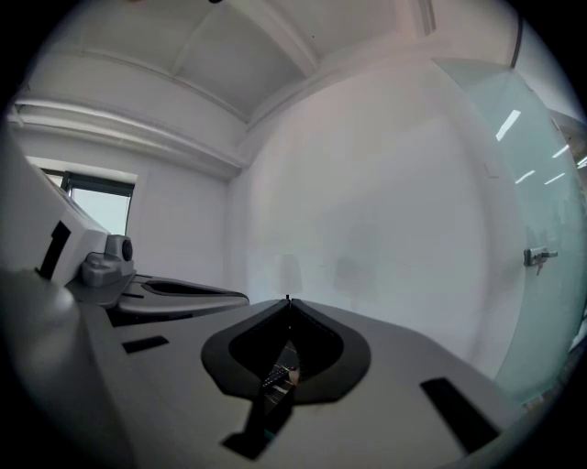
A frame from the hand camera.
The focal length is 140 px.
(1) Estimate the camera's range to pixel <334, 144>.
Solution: around 0.840 m
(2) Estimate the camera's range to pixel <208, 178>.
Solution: around 1.505 m
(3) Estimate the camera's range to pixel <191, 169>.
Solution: around 1.315 m
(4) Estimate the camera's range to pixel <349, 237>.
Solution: around 0.747 m
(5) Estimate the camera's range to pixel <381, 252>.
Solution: around 0.641 m
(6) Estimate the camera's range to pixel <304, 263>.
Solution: around 0.911 m
